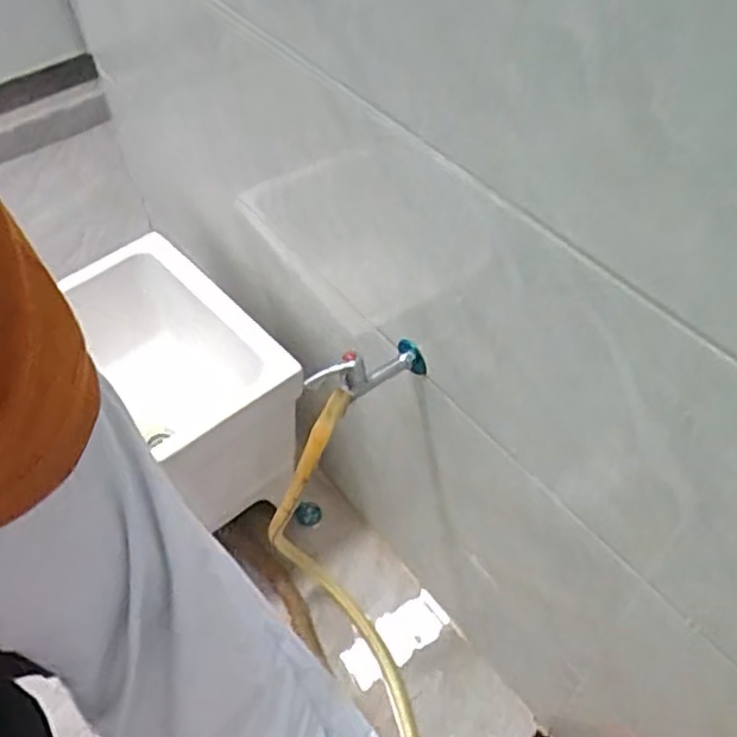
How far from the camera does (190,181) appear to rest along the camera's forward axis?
1332 mm

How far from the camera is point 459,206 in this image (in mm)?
660

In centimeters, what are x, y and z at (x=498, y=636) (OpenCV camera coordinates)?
(20.9, 43.0, 119.6)

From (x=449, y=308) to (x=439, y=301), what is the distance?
0.018 meters

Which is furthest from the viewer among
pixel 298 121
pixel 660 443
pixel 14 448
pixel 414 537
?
pixel 414 537

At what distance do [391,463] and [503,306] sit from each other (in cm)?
53.5

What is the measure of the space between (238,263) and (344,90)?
65.0 cm

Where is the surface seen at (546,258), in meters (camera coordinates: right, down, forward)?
(0.139, -0.086, 0.586)

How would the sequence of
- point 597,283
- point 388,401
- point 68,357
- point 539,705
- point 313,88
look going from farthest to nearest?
1. point 539,705
2. point 388,401
3. point 313,88
4. point 597,283
5. point 68,357

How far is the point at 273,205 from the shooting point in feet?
3.662

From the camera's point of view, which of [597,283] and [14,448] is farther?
[597,283]

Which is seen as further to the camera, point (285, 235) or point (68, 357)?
point (285, 235)

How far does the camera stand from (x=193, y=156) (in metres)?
1.279

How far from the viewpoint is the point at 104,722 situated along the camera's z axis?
12.95 inches

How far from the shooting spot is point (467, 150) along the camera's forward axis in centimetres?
66.9

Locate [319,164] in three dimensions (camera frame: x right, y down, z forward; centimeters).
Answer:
(-6.1, -25.0, 91.6)

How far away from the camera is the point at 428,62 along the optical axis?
1.874ft

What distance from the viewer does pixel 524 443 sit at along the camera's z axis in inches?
31.14

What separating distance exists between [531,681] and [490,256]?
30.59 inches

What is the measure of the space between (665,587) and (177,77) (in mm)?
1022

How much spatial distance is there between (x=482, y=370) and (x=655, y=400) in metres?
0.249

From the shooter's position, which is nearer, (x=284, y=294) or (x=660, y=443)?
(x=660, y=443)

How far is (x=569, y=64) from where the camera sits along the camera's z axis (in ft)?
1.446
